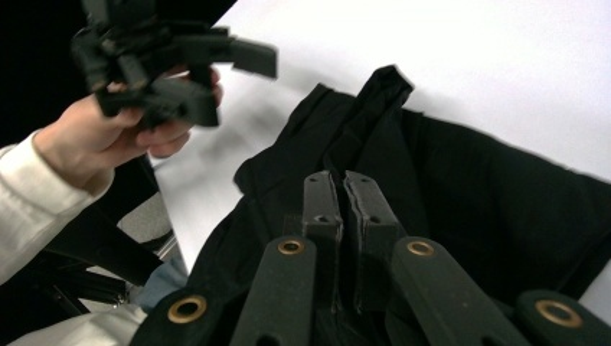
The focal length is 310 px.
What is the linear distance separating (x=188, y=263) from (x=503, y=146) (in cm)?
25.3

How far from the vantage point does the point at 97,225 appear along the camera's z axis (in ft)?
1.57

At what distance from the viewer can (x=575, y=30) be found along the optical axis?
184mm

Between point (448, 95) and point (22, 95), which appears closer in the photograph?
point (448, 95)

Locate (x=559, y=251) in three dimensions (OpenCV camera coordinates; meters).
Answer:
(0.093, 0.029, 0.113)

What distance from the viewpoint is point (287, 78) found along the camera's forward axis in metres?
0.33

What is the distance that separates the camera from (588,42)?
0.18 meters

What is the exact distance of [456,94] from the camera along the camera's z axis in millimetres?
207

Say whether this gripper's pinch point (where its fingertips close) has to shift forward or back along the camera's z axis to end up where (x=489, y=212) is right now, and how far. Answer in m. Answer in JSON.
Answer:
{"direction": "forward", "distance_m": 0.037}

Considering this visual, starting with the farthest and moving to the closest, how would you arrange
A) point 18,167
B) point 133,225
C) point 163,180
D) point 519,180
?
point 133,225 → point 163,180 → point 18,167 → point 519,180

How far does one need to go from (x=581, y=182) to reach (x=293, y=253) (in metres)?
0.15

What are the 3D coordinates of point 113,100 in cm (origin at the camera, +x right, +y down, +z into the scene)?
(-11.8, -4.5, 19.1)

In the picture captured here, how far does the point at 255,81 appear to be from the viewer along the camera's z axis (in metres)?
0.37

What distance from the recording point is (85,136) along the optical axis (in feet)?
0.82

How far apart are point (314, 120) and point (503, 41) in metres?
0.14

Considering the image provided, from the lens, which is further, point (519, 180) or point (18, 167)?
point (18, 167)

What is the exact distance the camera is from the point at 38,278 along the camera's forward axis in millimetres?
1158

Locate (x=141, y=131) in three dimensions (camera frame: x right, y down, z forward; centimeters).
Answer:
(-13.8, -3.5, 26.4)

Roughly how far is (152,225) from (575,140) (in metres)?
1.58

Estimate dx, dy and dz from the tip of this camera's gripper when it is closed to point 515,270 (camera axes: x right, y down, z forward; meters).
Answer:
(0.075, 0.032, 0.011)

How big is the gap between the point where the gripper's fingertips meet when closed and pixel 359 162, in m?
0.07

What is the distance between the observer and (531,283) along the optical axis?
0.12 metres

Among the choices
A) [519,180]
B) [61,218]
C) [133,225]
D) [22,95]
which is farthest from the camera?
[133,225]

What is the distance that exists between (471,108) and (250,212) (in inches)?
6.39

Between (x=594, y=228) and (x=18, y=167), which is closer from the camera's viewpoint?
(x=594, y=228)

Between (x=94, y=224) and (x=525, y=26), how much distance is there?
567 mm

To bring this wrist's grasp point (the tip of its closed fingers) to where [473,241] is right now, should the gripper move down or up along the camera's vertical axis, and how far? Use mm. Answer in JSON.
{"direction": "down", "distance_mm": 26}
